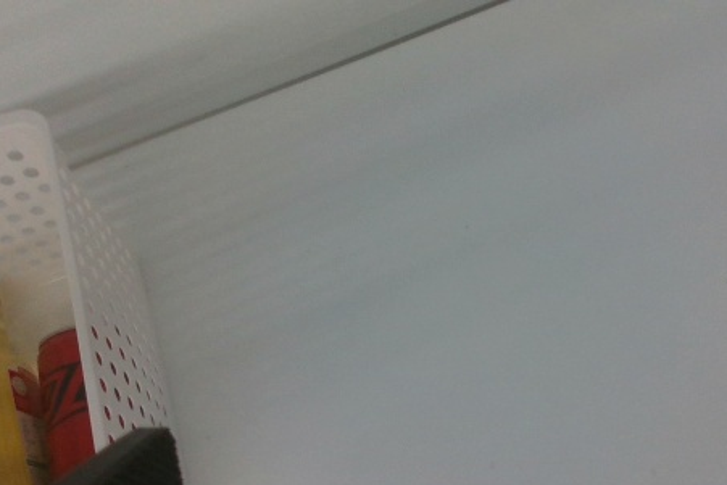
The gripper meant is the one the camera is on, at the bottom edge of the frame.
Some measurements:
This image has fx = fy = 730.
lateral delta fingertips to the red can at [66, 402]
(in cm) Round it. Don't use digits.
left twenty-one centimetres
Along the gripper's pointing direction, would the white perforated dustbin at [99, 306] lie beyond a 10 centimetres advance? Reply YES or NO.
YES
In this wrist-cam shot, is the white perforated dustbin at [99, 306] on the left or the right side of the fingers?
left
